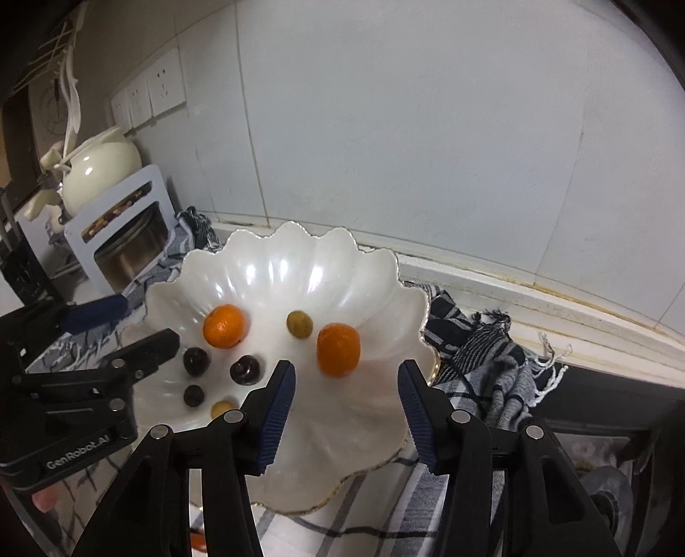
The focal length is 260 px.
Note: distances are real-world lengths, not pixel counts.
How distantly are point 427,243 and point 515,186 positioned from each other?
11.4 centimetres

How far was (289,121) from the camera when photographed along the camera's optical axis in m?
0.225

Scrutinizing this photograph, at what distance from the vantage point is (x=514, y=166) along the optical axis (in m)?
0.176

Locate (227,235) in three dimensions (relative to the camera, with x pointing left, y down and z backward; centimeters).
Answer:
(17.7, -8.9, -36.0)

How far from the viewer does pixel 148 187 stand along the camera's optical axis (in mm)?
297

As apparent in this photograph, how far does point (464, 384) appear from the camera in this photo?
20.5cm

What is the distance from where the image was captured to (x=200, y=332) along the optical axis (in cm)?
25.5

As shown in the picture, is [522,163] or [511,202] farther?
[511,202]

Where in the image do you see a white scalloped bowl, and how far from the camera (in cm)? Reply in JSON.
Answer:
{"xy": [299, 261], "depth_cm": 29.3}

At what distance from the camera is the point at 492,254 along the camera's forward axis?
24.6 cm

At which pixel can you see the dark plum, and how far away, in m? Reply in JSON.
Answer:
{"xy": [245, 369], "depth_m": 0.215}

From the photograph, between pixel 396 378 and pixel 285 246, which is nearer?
pixel 396 378

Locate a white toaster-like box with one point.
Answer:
[120, 226]

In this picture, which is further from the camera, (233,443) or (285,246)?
(285,246)

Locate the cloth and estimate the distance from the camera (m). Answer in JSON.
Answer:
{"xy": [483, 342], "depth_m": 0.212}

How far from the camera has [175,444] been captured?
6.1 centimetres

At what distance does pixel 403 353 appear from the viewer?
0.208 meters

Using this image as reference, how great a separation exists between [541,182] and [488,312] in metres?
0.154

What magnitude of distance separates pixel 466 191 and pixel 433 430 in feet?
0.707

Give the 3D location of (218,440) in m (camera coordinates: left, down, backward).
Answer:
(0.038, 0.043, -0.063)

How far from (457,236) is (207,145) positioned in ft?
1.084

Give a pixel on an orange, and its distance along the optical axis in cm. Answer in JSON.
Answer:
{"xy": [338, 349], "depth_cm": 20.8}

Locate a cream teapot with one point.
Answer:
[100, 167]
